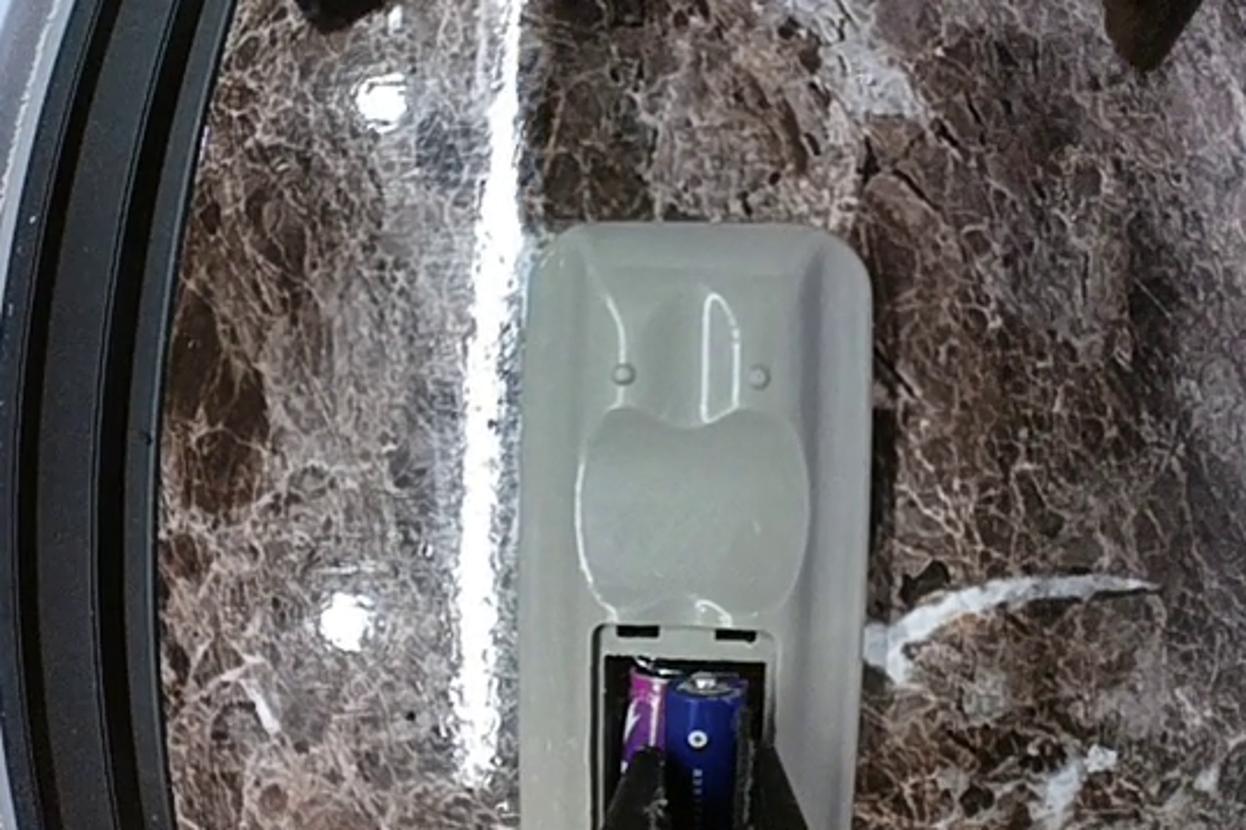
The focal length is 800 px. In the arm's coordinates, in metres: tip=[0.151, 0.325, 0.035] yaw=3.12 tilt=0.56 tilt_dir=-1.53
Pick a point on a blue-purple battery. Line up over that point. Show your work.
Blue-purple battery: at (703, 703)
Where the gripper would land: (701, 777)
Error right in the picture ≈ 0.001 m
Error up in the picture ≈ 0.012 m
Picture right, in the arm's axes = (cos(yaw), sin(yaw)) = (cos(3.12), sin(3.12)) = (-1.000, 0.022)
Picture up, in the arm's axes = (-sin(yaw), cos(yaw)) = (-0.022, -1.000)
Move = error right × picture right + error up × picture up = 0.001 × (-1.000, 0.022) + 0.012 × (-0.022, -1.000) = (-0.001, -0.012) m
Goal = tip + move = (0.151, 0.325) + (-0.001, -0.012) = (0.150, 0.313) m
Distance to move = √((-0.001)² + (-0.012)²) = 0.012 m
Lined up before moving (within 0.02 m)? 0.012 < 0.02, so yes
